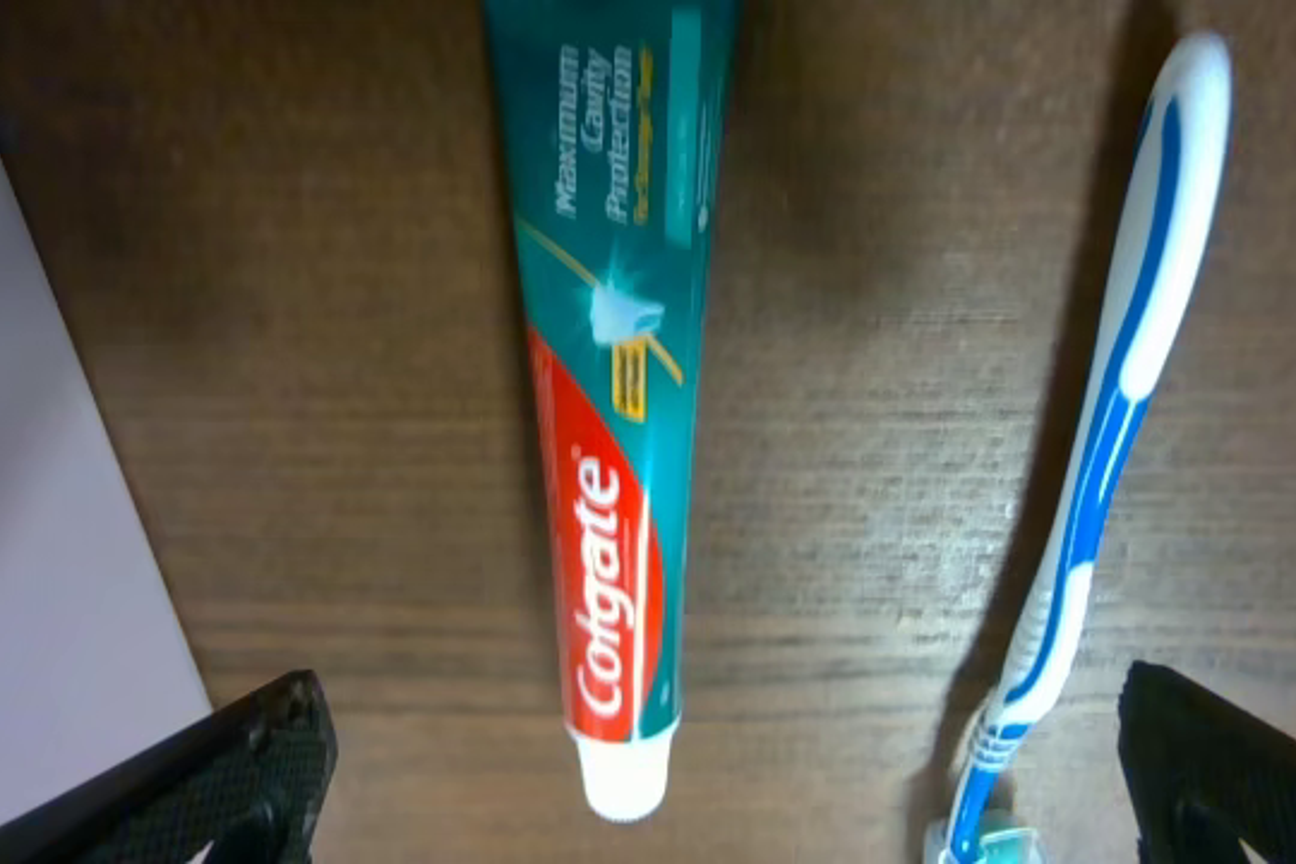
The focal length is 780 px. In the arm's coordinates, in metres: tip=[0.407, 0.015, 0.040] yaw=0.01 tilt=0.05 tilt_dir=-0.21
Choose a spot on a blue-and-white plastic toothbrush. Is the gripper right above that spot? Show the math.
Blue-and-white plastic toothbrush: pixel (1182, 140)
Spot straight below the gripper: (694, 558)
Error right in the picture ~ 0.066 m
Error up in the picture ~ 0.063 m
Picture right, in the arm's axes = (cos(yaw), sin(yaw)) = (cos(0.01), sin(0.01)) = (1.000, 0.010)
Picture up, in the arm's axes = (-sin(yaw), cos(yaw)) = (-0.010, 1.000)
Move = error right * picture right + error up * picture up = 0.066 * (1.000, 0.010) + 0.063 * (-0.010, 1.000) = (0.065, 0.064) m
New position = tip + move = (0.407, 0.015) + (0.065, 0.064) = (0.472, 0.079) m
Length of the move = sqrt(0.065**2 + 0.064**2) = 0.091 m
Lined up (within 0.02 m)? 0.091 >= 0.02, so no
